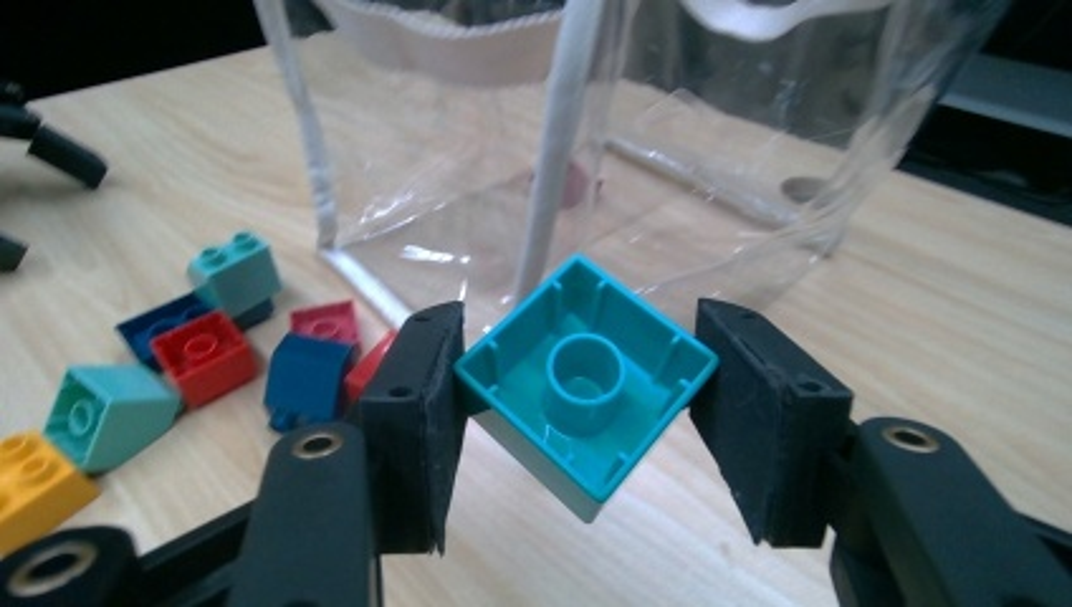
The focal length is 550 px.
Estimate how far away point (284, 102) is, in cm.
48.6
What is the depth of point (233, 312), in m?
0.27
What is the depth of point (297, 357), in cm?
22.7
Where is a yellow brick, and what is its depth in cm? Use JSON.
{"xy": [46, 489], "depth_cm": 19.5}
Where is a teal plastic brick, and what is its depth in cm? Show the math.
Pixel: (117, 405)
Edge pixels: (68, 372), (143, 447)
Span in the image = sqrt((143 - 68)^2 + (447 - 372)^2) = 106 px
Physical span ≈ 4.2 cm
Depth = focal length * physical span / span in the image = 550 * 4.2 / 106 = 21.8 cm
